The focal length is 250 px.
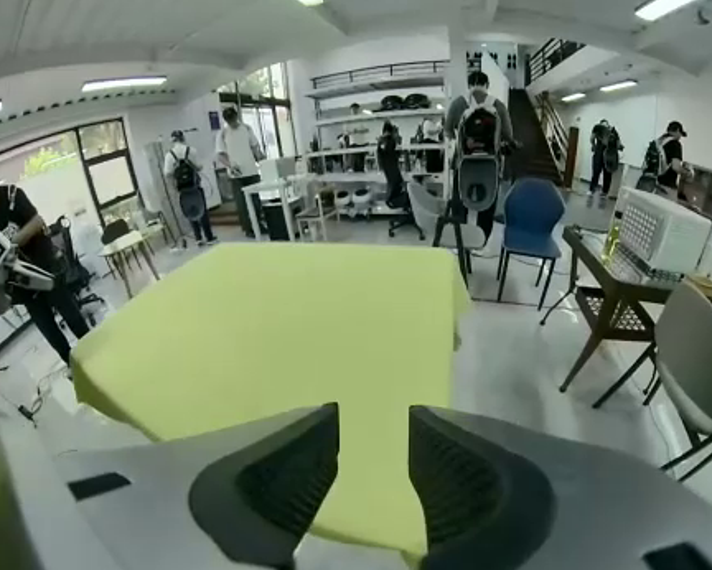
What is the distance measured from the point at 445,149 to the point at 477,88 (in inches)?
58.93

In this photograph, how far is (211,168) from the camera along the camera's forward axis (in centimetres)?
598.4

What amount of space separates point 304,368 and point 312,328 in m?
0.099

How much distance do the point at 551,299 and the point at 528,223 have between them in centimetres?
73.2

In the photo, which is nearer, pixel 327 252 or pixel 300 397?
pixel 300 397

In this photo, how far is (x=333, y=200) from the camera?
14.595 feet

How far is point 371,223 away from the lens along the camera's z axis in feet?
13.494

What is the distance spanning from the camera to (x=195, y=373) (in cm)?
39.8

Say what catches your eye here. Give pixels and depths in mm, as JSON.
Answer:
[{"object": "tablecloth", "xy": [284, 338], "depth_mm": 462}]

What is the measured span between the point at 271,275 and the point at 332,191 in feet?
13.612

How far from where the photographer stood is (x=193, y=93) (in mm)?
4545

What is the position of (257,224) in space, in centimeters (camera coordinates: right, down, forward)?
(-149.2, -90.8, 364.2)

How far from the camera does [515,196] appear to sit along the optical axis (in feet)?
6.133

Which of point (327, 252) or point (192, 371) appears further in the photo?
point (327, 252)

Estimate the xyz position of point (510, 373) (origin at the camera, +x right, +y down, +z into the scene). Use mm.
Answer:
(977, 568, 1390)

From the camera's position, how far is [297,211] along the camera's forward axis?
3.832 m

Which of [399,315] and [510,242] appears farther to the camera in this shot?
[510,242]

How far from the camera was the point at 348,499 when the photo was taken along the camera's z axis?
0.721ft
